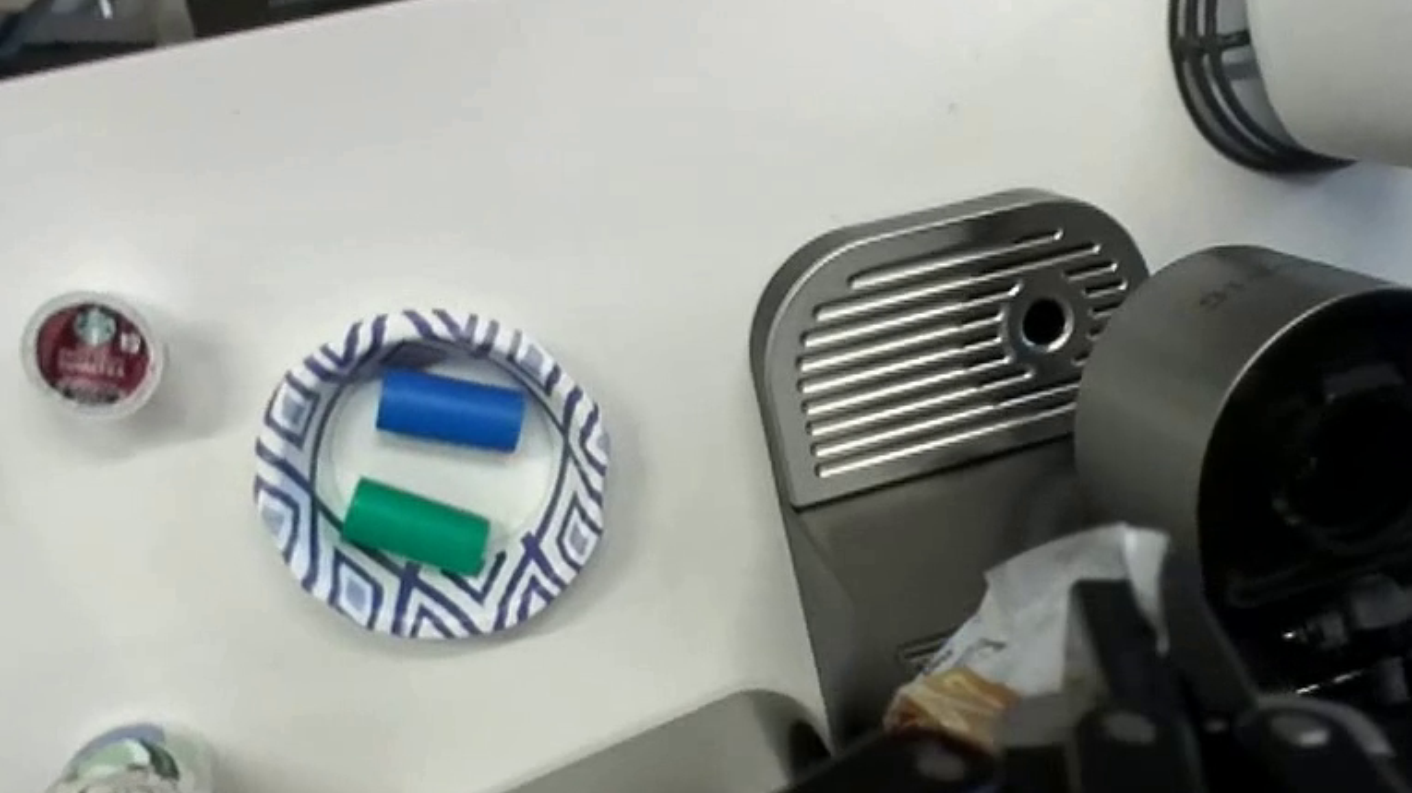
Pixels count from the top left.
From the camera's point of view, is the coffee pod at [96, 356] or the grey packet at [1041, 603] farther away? coffee pod
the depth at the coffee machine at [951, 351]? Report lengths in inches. 25.7
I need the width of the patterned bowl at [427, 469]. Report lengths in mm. 148
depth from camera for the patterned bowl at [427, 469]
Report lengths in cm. 62.7
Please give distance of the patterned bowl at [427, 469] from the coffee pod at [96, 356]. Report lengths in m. 0.141
